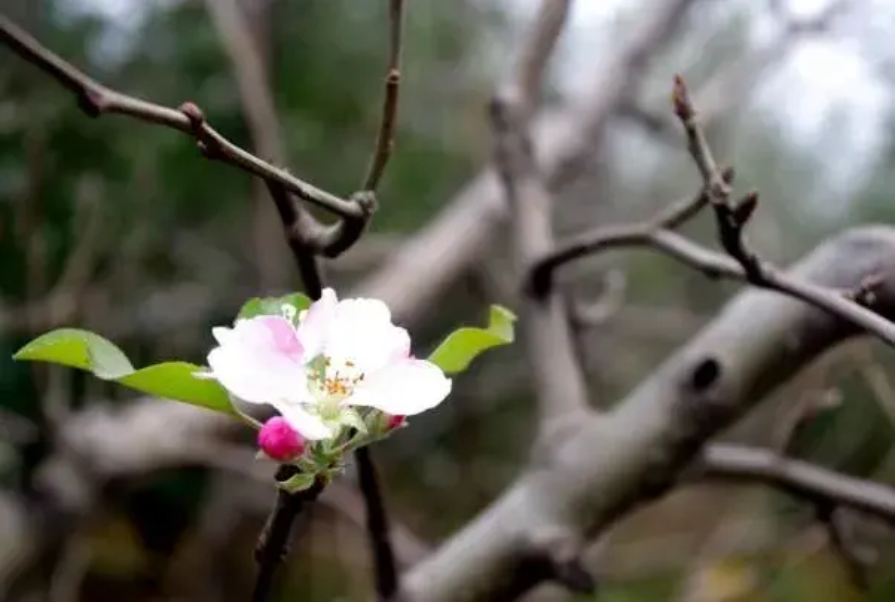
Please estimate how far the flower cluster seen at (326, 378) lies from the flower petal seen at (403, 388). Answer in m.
Around 0.014 m.
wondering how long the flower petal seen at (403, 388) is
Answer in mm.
That's around 18 mm.
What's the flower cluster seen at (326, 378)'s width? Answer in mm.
Approximately 43 mm.
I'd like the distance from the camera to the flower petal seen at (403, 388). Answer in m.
Close to 0.276 m.
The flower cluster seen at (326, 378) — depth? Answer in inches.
11.0 in or so.
